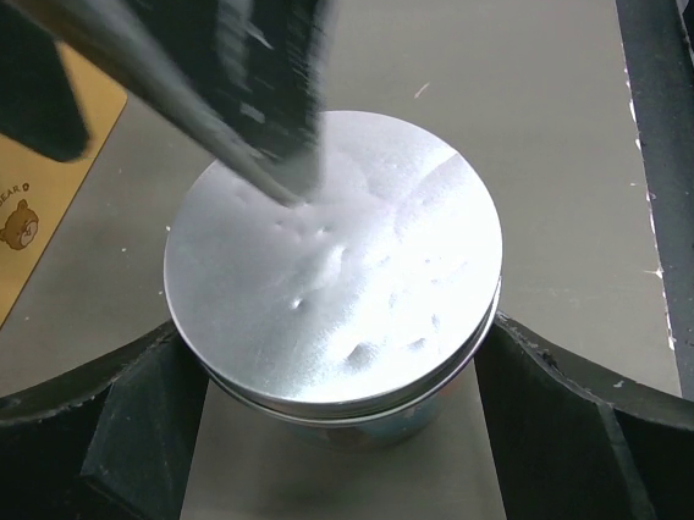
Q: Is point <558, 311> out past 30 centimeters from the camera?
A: nope
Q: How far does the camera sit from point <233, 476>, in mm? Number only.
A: 155
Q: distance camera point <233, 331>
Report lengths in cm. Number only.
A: 10.3
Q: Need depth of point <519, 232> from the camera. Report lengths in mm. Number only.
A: 185
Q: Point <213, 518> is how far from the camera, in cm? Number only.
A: 15.0
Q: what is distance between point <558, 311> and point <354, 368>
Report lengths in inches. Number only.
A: 4.1
